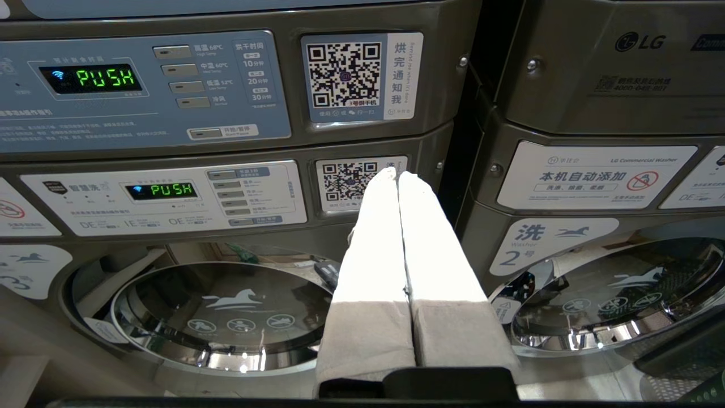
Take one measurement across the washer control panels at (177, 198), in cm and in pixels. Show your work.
Actual size ≈ 28.5 cm
Edges: (49, 206), (301, 192)
Size in pixels = √((301 − 49)² + (206 − 192)²) = 252 px
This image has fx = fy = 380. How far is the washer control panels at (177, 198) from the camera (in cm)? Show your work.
Distance from the camera = focal length × actual size / size in pixels = 380 × 28.5 / 252 = 43.0 cm
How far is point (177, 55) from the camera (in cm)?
29.3
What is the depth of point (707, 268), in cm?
67.9
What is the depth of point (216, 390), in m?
1.027
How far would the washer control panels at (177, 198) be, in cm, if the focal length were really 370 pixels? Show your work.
Distance from the camera = focal length × actual size / size in pixels = 370 × 28.5 / 252 = 41.8 cm
